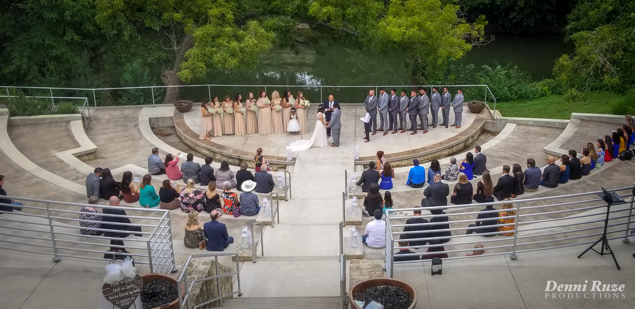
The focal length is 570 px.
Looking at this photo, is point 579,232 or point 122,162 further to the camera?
point 122,162

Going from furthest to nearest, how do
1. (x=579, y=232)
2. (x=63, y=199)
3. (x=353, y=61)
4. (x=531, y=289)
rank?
(x=353, y=61)
(x=63, y=199)
(x=579, y=232)
(x=531, y=289)

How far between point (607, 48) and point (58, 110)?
18.2 meters

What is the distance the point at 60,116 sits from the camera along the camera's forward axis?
20.0 meters

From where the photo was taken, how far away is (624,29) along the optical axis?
15.7m

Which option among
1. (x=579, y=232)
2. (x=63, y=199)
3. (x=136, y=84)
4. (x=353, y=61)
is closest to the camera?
(x=579, y=232)

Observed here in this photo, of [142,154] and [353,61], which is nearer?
[142,154]

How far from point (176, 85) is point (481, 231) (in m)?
17.9

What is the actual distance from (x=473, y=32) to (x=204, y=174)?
13119mm

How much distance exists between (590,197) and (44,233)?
482 inches

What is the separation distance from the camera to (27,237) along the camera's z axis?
1040 cm

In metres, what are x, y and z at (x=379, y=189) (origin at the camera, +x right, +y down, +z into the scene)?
(1.60, 0.90, 14.70)

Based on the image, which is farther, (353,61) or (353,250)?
(353,61)

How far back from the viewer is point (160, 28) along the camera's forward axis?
1074 inches

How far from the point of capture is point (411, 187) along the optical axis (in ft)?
48.9

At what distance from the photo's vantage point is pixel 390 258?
9.10 meters

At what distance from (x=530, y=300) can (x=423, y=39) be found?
13101mm

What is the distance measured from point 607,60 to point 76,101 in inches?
842

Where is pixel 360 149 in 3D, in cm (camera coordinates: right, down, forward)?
(138, -17, 1816)

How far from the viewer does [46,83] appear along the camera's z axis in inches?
1088

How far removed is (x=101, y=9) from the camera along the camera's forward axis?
2233 cm

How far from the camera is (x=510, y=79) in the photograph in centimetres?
2770

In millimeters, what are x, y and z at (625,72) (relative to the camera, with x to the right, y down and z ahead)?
(8597, -2289, 15945)
